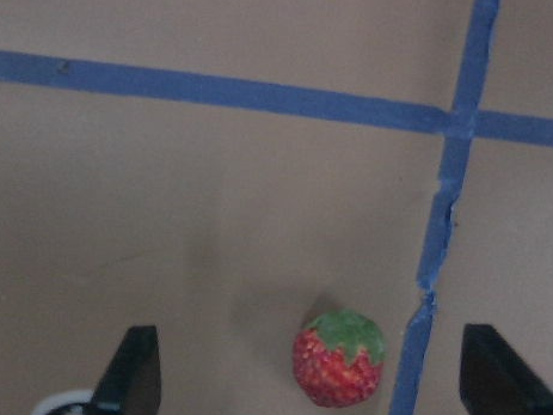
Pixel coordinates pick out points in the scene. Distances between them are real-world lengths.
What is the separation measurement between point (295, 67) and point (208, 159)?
0.044m

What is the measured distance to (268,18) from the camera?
7.43 inches

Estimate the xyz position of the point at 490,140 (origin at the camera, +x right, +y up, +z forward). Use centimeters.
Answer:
(7.7, 2.4, 20.4)

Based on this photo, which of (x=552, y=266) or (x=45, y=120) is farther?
(x=552, y=266)

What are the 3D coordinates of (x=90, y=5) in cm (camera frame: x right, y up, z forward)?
(-6.1, 6.6, 18.3)

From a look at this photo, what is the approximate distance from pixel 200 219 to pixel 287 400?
0.079m

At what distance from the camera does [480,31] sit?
7.73 inches

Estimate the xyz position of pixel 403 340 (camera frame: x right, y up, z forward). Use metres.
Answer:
(0.049, -0.051, 0.216)

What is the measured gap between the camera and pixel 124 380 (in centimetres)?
11.8

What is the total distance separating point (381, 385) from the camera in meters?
0.219

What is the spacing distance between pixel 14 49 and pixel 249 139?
0.082 m

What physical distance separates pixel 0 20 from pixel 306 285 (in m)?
0.137

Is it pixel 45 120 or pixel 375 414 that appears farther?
pixel 375 414

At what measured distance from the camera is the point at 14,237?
19.4 centimetres

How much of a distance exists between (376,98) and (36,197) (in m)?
0.123

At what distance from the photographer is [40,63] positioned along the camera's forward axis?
184mm

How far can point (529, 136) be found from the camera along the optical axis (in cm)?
20.5

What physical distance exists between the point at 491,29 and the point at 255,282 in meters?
0.122

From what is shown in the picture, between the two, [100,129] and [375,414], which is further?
[375,414]

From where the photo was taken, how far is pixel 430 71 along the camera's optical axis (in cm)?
19.7

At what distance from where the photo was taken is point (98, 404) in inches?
4.31
